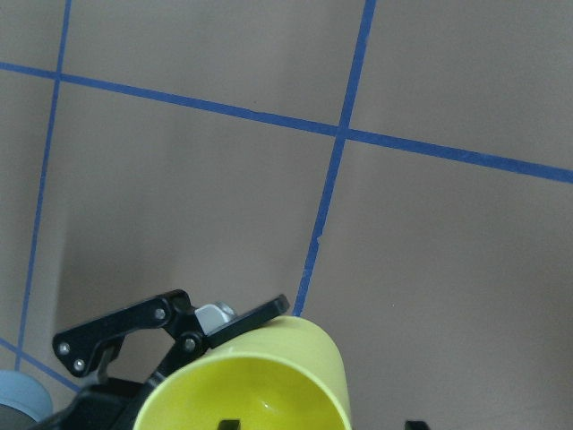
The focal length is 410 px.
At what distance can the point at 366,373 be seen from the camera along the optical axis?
385mm

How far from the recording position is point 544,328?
1.061 ft

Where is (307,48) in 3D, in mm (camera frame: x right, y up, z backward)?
(20, 158, -397)

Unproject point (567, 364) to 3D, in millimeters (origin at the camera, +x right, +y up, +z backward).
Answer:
(217, -117, -318)

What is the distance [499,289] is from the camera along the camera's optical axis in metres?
0.336

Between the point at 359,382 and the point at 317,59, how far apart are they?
1.012 ft

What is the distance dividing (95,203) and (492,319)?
1.520 feet

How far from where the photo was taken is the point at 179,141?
1.526ft

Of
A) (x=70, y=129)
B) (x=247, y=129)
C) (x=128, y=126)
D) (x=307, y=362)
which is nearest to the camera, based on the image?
(x=307, y=362)

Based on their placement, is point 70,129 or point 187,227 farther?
point 70,129

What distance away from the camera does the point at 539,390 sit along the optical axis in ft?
1.071

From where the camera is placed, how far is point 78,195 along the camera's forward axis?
1.764 ft

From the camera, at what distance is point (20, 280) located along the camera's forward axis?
596 millimetres

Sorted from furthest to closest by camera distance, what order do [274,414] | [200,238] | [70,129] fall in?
[70,129] → [200,238] → [274,414]

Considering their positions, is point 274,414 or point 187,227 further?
point 187,227

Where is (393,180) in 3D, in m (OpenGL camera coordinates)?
(0.095, 0.029, -0.367)

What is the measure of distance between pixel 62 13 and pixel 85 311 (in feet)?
1.279

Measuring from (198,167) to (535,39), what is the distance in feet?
1.090

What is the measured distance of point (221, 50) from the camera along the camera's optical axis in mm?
437

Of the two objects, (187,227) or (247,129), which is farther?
(187,227)

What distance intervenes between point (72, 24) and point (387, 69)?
1.362 feet

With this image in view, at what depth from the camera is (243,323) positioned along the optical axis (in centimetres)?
21.0

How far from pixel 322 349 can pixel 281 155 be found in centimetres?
25.1
